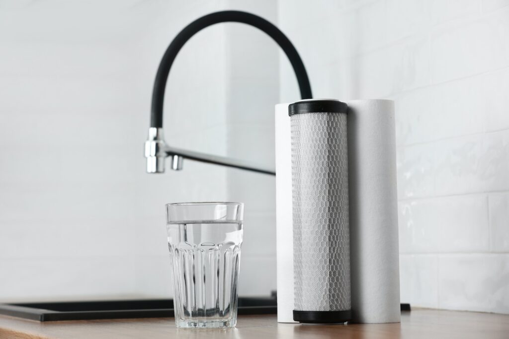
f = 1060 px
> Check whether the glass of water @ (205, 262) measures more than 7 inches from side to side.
No
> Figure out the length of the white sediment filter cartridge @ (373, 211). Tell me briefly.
close to 9.9 inches
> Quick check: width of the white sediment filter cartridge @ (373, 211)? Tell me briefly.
roughly 2.1 inches
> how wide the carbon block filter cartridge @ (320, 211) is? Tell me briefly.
2.4 inches, roughly.
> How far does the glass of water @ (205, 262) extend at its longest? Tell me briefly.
around 5.4 inches
